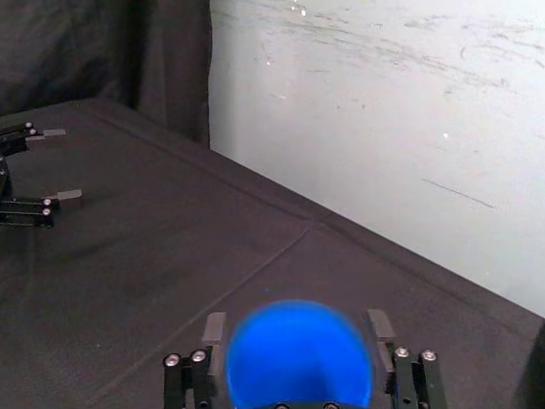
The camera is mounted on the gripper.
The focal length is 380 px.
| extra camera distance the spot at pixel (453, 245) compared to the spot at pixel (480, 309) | 30.3 cm |
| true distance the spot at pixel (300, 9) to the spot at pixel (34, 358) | 67.4 cm |
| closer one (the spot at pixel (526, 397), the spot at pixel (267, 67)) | the spot at pixel (526, 397) |
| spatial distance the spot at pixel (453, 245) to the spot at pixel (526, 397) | 40.0 cm |
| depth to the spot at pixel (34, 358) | 30.2 cm |
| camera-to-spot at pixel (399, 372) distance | 14.6 cm |
